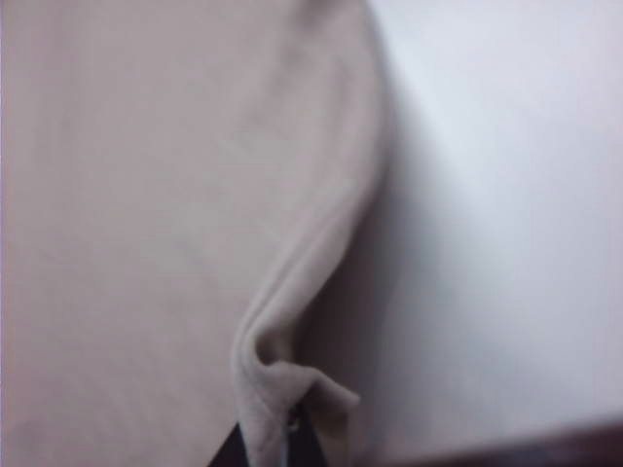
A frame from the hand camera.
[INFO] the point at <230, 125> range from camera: 0.180 m
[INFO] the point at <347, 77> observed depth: 0.142 m
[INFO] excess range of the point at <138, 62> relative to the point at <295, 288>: 0.093 m
